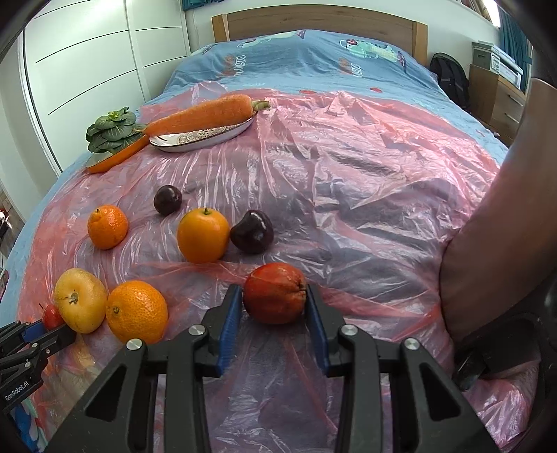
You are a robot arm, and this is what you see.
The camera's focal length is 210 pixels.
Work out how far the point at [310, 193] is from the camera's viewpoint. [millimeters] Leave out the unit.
161
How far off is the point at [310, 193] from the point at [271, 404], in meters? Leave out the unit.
0.143
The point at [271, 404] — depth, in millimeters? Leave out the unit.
84
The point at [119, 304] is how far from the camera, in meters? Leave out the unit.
0.100
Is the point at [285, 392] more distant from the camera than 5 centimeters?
yep
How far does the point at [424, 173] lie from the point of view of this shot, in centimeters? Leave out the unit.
15.4
